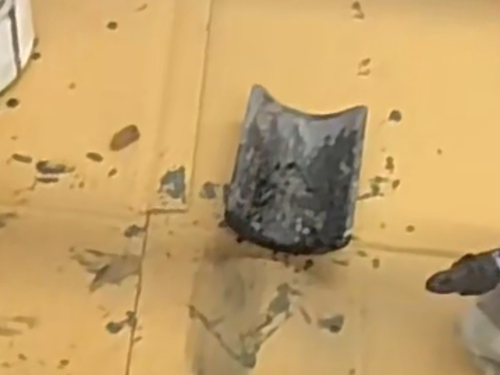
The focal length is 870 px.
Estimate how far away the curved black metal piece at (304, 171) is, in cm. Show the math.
Endpoints: (308, 113), (280, 253)
Physical size ≈ 7.6 cm
Size in pixels = sqrt((308 - 280)^2 + (253 - 113)^2) = 143 px
Distance from the camera = focal length * physical size / size in pixels = 870 * 7.6 / 143 = 46.2 cm
